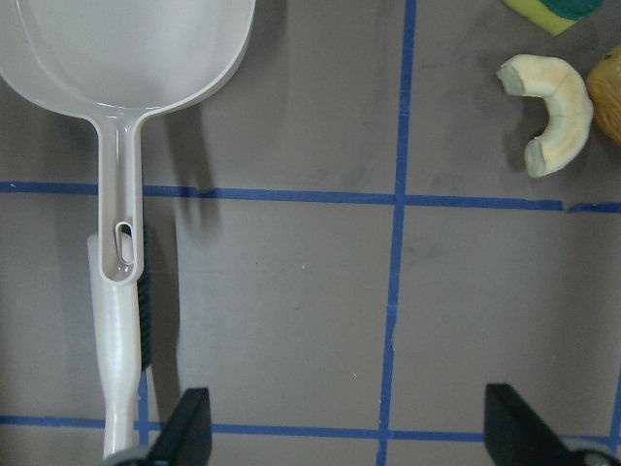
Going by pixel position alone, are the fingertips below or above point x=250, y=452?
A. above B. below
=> A.
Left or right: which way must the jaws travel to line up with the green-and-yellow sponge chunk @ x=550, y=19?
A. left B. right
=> B.
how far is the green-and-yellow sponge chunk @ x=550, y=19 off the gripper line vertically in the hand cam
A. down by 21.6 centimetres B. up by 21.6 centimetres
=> B.
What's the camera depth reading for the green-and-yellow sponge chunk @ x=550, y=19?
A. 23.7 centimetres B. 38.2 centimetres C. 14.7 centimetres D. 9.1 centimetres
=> B.
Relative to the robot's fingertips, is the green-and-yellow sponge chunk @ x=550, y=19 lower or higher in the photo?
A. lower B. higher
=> B.
